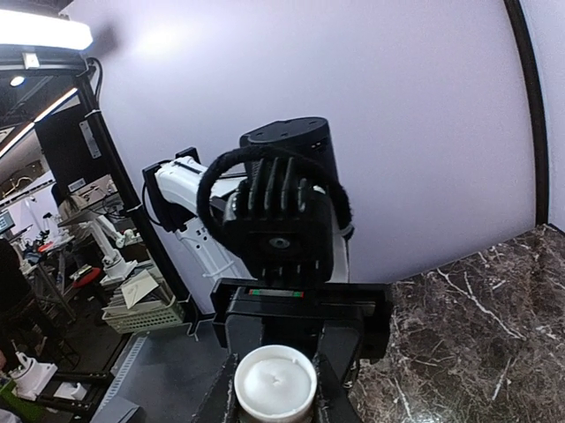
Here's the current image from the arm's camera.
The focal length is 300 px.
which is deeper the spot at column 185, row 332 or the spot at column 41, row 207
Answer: The spot at column 41, row 207
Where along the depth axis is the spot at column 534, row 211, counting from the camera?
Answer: About 24.2 inches
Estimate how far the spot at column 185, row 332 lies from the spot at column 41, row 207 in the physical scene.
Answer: About 140.7 inches
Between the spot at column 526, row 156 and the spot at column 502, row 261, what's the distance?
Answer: About 10.9 inches
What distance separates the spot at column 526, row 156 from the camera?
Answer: About 22.4 inches
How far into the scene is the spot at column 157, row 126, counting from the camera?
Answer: About 24.3 inches
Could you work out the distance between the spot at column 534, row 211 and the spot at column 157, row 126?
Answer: About 38.8 inches
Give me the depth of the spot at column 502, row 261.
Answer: About 21.7 inches
